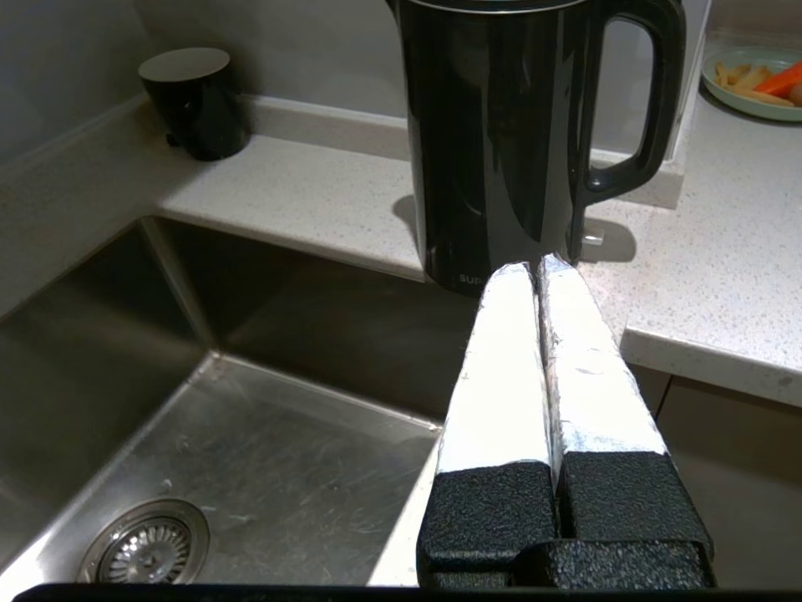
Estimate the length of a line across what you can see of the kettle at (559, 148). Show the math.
Physical size ≈ 18.4 cm
Edges: (410, 148), (667, 148)
Size in pixels = 667 − 410 = 257 px
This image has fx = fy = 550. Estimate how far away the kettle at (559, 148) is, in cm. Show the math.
Distance from the camera = focal length × physical size / size in pixels = 550 × 18.4 / 257 = 39.4 cm
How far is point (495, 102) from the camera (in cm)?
33.9
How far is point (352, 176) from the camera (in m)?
0.586
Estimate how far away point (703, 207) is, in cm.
54.3
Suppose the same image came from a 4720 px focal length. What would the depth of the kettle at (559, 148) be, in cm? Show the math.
Distance from the camera = focal length × physical size / size in pixels = 4720 × 18.4 / 257 = 337.9 cm
